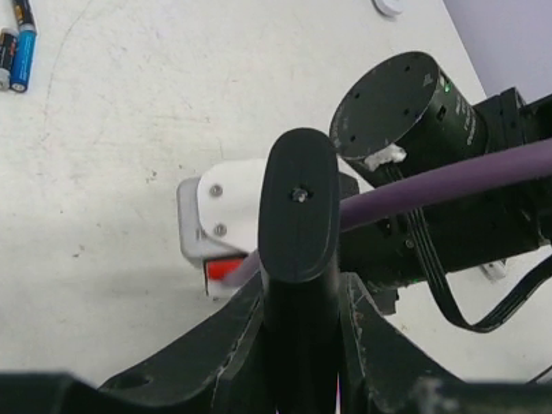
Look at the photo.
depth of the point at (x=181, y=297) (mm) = 362
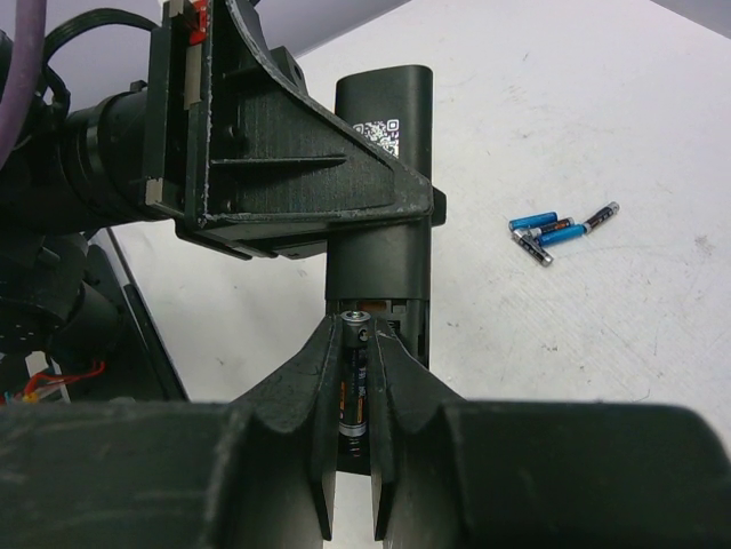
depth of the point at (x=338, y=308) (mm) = 162
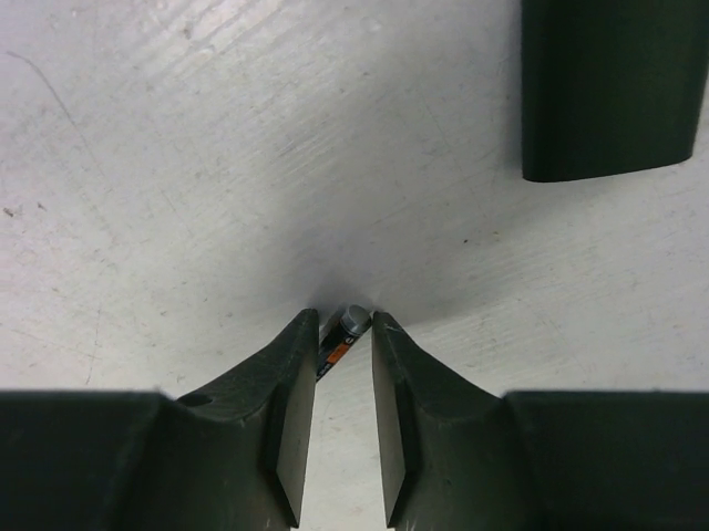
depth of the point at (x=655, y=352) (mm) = 152
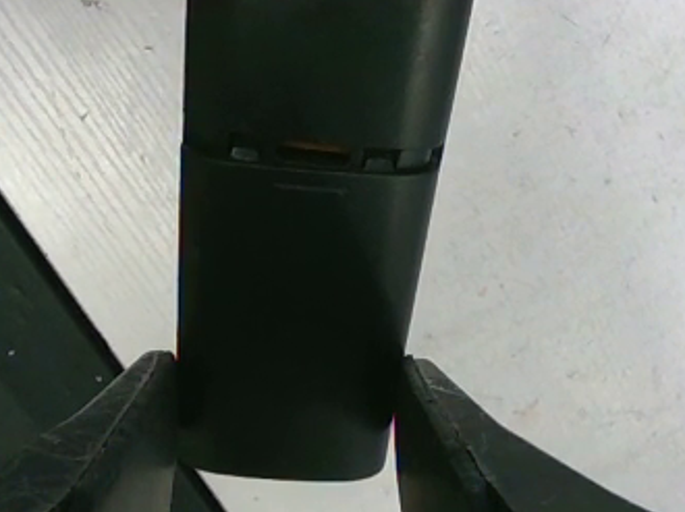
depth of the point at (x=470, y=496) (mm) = 83
